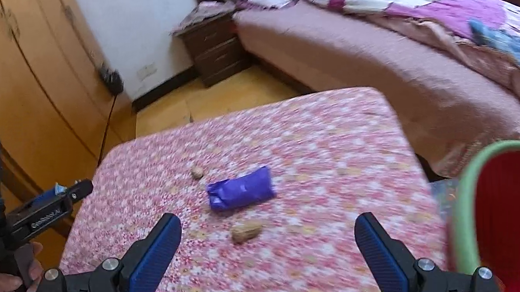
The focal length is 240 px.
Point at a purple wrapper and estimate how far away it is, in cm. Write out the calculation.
Location: (240, 193)
Edges: (208, 202), (272, 181)
Size in the image = √((272 − 208)² + (202 − 181)²) = 67 px
Actual size ≈ 7.6 cm
Distance from the camera = focal length × actual size ÷ size in the image = 240 × 7.6 ÷ 67 = 27.2 cm
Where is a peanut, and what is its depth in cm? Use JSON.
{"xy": [246, 232], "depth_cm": 23.5}
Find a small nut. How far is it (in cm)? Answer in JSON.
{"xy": [196, 171], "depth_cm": 32.4}
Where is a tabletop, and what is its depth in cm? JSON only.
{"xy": [304, 287], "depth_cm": 18.7}
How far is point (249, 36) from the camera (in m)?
1.487
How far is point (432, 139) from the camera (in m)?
0.582
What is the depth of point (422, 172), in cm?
23.8
